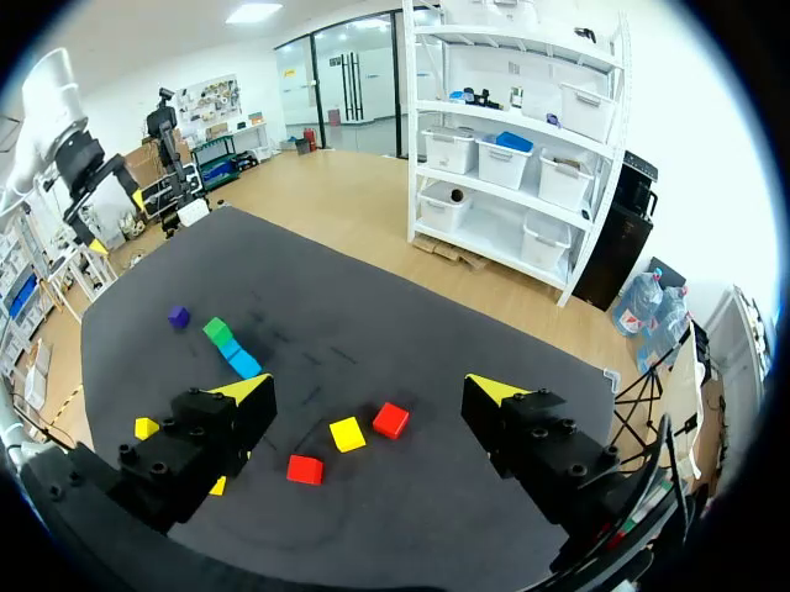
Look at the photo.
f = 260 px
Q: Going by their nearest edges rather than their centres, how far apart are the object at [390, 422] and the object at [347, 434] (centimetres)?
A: 1.5
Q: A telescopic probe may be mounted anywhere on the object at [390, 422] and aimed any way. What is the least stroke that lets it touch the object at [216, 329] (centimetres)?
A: 23.5
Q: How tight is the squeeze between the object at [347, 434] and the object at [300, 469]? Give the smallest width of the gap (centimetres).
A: 2.5
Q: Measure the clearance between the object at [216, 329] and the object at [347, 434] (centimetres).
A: 19.9
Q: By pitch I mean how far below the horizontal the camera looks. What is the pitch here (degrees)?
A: 46
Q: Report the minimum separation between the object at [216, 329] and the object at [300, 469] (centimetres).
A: 19.4
